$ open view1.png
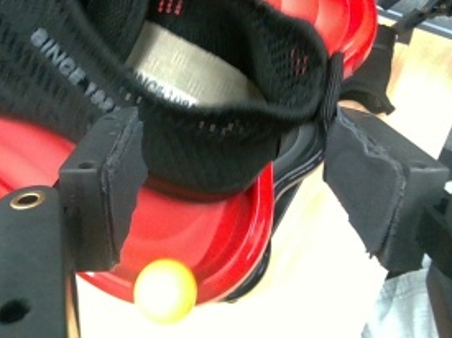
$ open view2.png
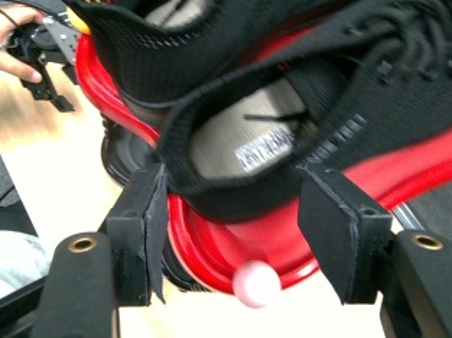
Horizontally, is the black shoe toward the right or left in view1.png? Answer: left
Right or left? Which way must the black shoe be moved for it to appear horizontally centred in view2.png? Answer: left
